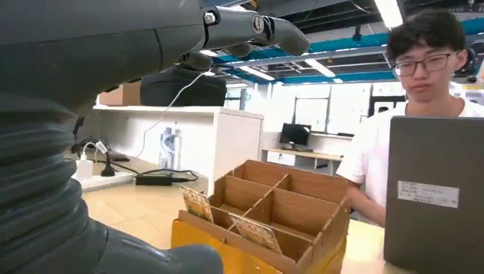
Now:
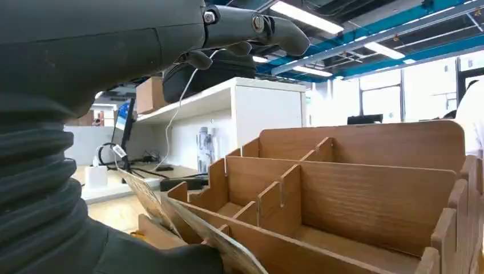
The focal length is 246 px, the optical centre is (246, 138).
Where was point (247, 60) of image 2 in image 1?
[222, 85]
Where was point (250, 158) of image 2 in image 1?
[243, 181]
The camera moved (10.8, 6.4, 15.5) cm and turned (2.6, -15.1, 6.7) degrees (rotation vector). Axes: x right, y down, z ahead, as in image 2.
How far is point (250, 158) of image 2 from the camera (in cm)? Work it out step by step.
Match in image 1: (243, 181)
Lens distortion: small
Corrected for the turn = (243, 181) rotated by (-2.6, 15.1, -6.7) degrees = (315, 191)
Shift in x = 315 - 250 = 65 px
Pixels from centre = 315 - 246 = 69 px
Depth = (focal length × move right - pixels from centre × move ahead) / shift = (246 × 10.8 - 69 × 15.5) / 65 = (2656.8 - 1069.5) / 65 = 1587.3 / 65 = 24.4 cm
